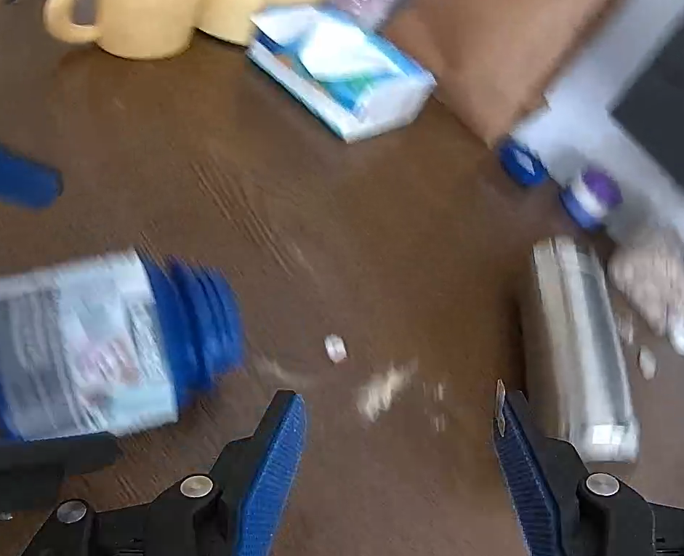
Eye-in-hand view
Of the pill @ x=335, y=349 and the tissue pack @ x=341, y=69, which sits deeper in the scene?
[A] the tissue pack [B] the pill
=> [A] the tissue pack
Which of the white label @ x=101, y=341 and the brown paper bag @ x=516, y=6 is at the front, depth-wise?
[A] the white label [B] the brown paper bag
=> [A] the white label
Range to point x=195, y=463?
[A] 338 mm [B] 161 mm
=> [B] 161 mm
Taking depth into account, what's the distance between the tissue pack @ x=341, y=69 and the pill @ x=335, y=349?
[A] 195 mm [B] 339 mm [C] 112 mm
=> [A] 195 mm
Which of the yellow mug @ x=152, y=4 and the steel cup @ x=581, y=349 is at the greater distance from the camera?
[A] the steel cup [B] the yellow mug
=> [B] the yellow mug
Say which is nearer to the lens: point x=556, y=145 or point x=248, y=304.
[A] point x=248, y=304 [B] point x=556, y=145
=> [A] point x=248, y=304
